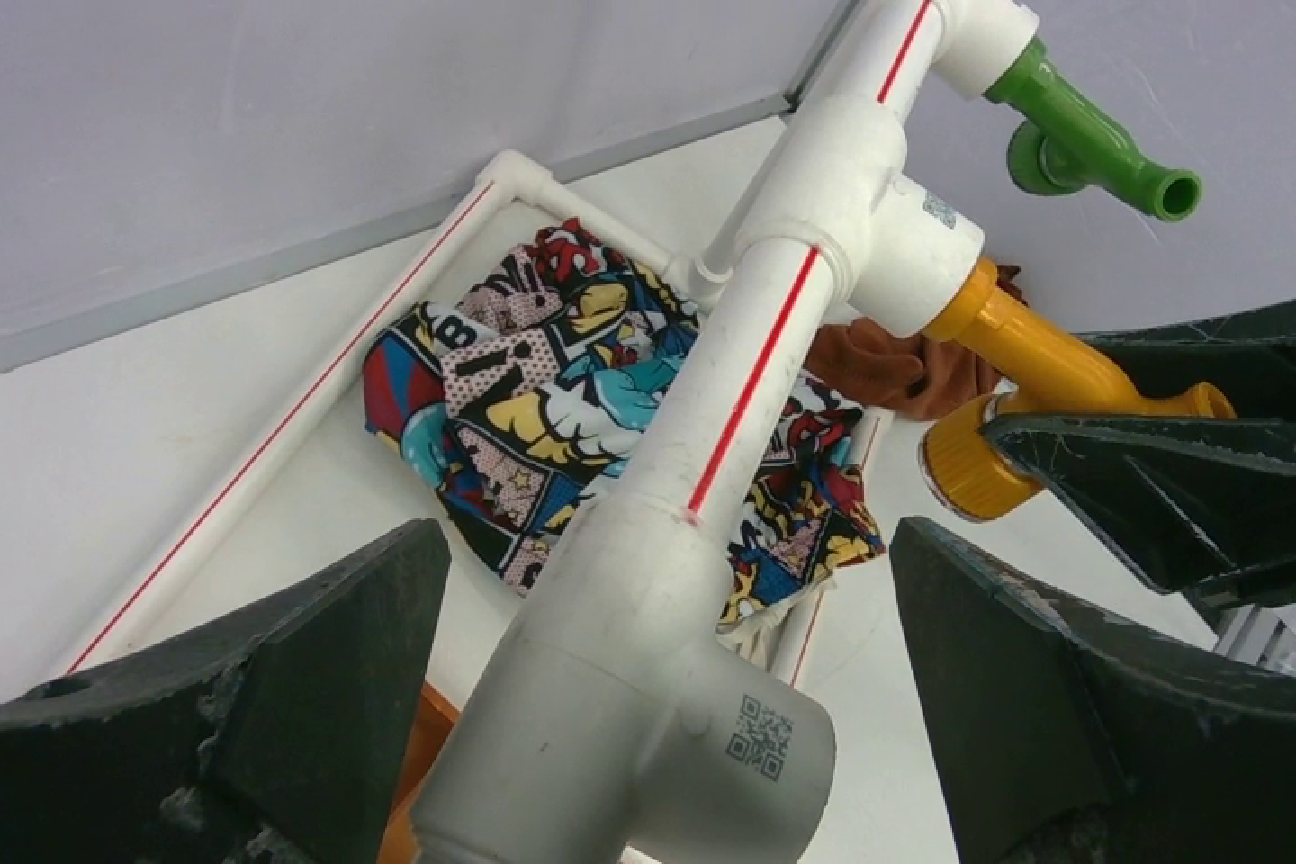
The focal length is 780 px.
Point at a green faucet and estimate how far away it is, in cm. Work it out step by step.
Position in the image: (1071, 152)
Opposite edges: (995, 84), (1145, 213)
Apparent size = √((1145 - 995)² + (213 - 84)²) = 198 px
Actual size ≈ 8.3 cm
Distance from the camera = focal length · actual size / apparent size = 780 · 8.3 / 198 = 32.7 cm
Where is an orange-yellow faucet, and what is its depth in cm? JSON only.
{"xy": [1071, 382], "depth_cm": 22.5}
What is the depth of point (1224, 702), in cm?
6.3
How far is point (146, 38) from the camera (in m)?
0.400
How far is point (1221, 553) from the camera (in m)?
0.227
